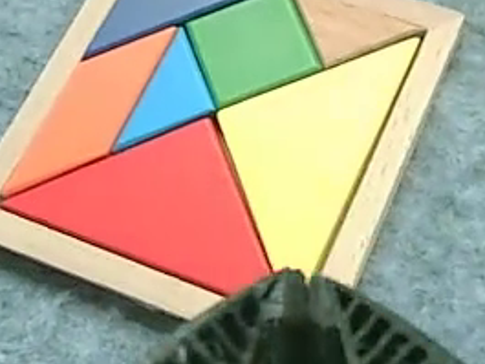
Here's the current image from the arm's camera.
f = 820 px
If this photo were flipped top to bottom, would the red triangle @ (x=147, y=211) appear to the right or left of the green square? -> Left.
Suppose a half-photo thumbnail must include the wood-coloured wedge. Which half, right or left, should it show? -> Right.
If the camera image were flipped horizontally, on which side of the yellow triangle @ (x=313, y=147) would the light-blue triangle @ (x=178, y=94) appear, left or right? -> Right.
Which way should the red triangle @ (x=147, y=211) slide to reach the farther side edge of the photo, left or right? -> Right.
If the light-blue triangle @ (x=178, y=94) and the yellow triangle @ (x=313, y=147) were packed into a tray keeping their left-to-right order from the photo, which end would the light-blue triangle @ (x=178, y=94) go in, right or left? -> Left.
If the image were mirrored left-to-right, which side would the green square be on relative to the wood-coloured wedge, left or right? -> Right.
